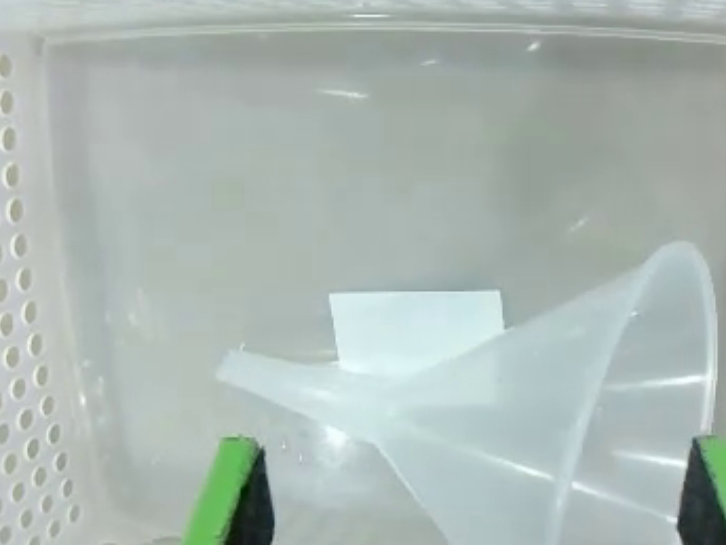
distance from camera to the surface at 452,106 (millimeters) = 193
the surface at 402,184 z-depth (millimeters) = 205
depth reading for the surface at 602,110 (millimeters) = 180
how much farther the surface at 330,408 is than the surface at 556,224 (millimeters) = 38
depth of the surface at 125,144 (millimeters) = 234
